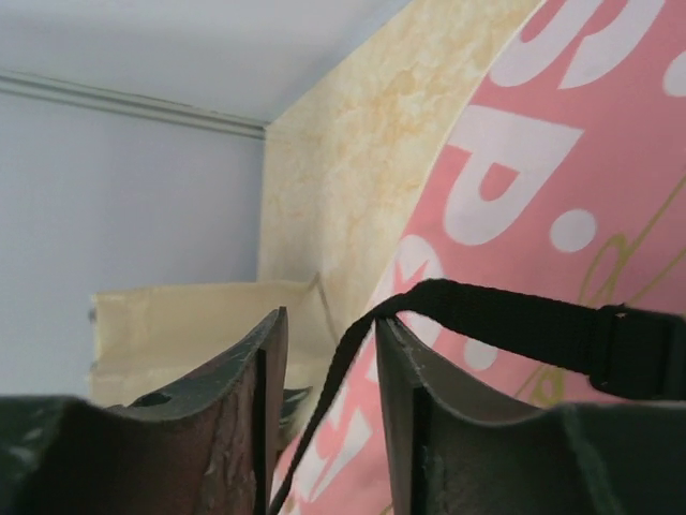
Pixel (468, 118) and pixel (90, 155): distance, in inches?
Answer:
27.6 in
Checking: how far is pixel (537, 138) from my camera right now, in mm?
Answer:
209 mm
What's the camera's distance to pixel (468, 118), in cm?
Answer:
25.9 cm
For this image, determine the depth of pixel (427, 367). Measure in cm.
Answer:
9.3 cm
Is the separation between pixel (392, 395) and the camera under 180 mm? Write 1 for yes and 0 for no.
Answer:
1
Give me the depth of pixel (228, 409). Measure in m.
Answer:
0.068 m
